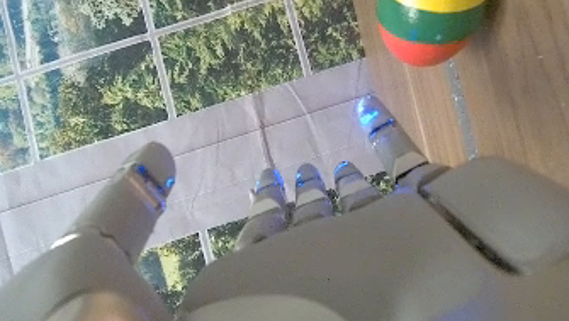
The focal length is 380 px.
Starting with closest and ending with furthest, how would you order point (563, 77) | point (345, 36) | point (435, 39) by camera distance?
point (563, 77) → point (435, 39) → point (345, 36)

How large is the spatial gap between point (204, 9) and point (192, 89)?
0.351 ft

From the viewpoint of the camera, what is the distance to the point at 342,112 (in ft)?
1.73

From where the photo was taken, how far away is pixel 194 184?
533 millimetres

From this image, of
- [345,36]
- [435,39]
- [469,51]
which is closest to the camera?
[435,39]

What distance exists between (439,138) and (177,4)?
402mm

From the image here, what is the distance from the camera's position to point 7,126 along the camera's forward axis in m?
0.54

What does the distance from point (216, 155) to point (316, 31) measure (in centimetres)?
21.3

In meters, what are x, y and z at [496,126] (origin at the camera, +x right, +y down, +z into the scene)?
(0.125, -0.019, 0.219)

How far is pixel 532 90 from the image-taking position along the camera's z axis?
0.583 feet

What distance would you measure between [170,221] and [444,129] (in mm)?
380

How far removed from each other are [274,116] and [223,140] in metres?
0.08

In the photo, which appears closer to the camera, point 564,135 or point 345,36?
point 564,135

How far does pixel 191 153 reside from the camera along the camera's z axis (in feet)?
1.75

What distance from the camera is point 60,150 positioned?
539 mm

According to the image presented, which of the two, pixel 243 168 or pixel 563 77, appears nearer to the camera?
pixel 563 77

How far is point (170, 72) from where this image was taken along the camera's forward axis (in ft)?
1.75

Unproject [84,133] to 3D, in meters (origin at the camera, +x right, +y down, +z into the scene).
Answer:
(-0.279, -0.037, 0.538)

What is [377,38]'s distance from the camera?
0.43m

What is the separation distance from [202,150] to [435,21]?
1.321 ft

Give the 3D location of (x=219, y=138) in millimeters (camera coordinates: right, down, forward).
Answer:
(-89, -30, 531)

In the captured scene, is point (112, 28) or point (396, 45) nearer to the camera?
point (396, 45)

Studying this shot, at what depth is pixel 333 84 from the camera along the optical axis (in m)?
0.53
